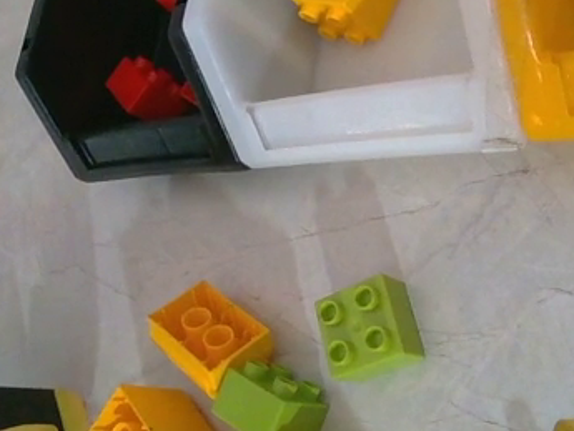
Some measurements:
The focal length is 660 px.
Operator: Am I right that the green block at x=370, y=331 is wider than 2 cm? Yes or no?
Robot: yes
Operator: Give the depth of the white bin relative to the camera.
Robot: about 25.5 cm
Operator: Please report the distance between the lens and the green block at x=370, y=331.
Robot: about 23.7 cm
